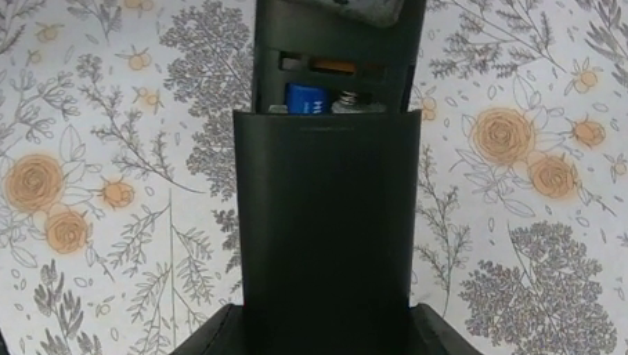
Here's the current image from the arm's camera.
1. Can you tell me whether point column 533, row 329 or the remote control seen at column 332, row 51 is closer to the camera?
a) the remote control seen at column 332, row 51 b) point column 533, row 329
a) the remote control seen at column 332, row 51
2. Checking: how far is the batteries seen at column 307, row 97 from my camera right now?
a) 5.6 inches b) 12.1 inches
a) 5.6 inches
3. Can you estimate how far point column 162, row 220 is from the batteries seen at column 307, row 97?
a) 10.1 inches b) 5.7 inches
a) 10.1 inches
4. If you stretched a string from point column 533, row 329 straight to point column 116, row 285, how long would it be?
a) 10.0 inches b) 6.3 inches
a) 10.0 inches
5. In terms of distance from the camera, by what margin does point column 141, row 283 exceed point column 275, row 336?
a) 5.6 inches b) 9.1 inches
b) 9.1 inches
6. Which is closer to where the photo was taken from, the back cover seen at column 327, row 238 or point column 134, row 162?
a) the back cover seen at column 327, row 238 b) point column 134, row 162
a) the back cover seen at column 327, row 238
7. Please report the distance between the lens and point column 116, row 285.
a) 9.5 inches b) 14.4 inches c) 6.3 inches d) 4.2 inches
b) 14.4 inches
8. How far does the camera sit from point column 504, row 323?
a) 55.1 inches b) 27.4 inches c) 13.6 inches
c) 13.6 inches
